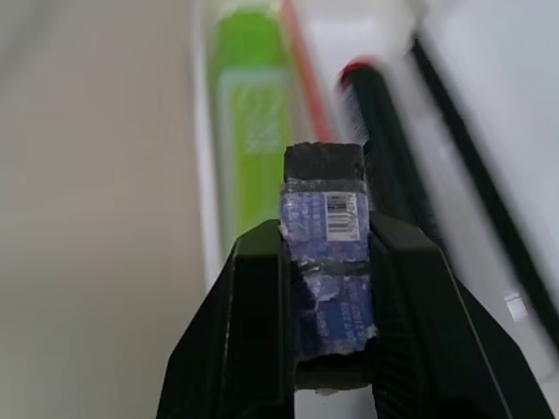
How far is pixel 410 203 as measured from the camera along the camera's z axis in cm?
16.0

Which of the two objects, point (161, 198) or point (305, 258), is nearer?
point (305, 258)

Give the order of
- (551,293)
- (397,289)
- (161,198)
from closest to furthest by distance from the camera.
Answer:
(397,289)
(551,293)
(161,198)

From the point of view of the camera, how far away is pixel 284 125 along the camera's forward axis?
174 millimetres

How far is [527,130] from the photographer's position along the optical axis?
164 mm

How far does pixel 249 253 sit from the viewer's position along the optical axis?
80mm

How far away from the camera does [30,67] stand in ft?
0.67

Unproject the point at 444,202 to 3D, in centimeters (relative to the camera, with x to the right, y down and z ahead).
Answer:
(5.4, -0.3, 17.3)

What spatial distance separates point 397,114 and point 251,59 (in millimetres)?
56

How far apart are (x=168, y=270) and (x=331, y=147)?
0.09 meters

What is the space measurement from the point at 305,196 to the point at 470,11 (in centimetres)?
13.9

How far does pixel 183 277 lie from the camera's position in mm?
163

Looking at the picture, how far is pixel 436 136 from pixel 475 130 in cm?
1.4

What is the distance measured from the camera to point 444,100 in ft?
0.61

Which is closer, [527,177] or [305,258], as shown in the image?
[305,258]

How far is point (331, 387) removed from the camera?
84 mm

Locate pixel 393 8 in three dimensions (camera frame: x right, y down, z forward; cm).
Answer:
(4.8, -8.5, 22.0)

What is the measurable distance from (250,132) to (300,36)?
2.22 inches

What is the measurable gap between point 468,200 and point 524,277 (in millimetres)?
31

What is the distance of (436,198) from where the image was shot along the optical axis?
17.4 cm

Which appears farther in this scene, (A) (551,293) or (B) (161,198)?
(B) (161,198)

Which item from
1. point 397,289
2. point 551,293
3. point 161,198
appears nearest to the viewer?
point 397,289

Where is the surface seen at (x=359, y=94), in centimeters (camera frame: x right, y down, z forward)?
(2.8, -4.1, 18.6)
